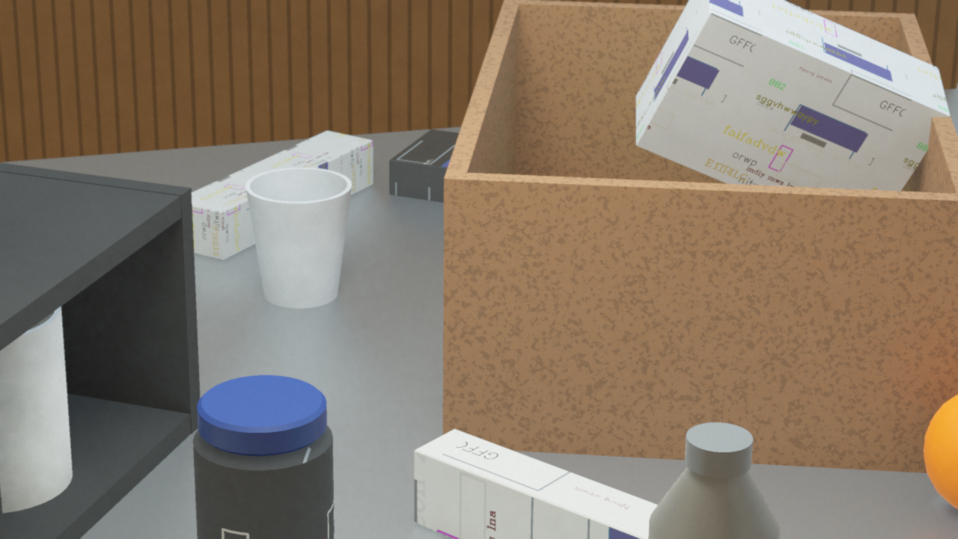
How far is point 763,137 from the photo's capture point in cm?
133.9

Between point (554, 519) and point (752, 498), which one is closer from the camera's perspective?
point (752, 498)

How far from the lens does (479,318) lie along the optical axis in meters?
1.24

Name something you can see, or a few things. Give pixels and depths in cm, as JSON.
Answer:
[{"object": "cup", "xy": [299, 233], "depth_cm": 143.5}]

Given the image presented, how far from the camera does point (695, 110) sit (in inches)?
52.42

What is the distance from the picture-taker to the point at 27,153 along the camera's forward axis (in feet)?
13.12

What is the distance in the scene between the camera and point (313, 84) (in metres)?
3.86

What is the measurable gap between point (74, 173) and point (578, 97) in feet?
1.51

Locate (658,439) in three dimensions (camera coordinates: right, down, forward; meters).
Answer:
(0.106, 0.100, 1.255)

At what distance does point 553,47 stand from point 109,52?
244.9 cm

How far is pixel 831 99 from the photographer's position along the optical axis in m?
1.32

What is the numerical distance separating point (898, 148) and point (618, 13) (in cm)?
29.7

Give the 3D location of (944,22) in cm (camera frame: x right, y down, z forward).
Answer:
(79.8, -42.2, 364.2)

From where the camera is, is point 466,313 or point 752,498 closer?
point 752,498

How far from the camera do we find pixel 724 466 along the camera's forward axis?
948mm

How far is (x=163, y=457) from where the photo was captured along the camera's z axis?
49.24 inches

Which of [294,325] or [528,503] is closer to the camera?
[528,503]

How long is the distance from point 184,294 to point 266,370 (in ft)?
0.44
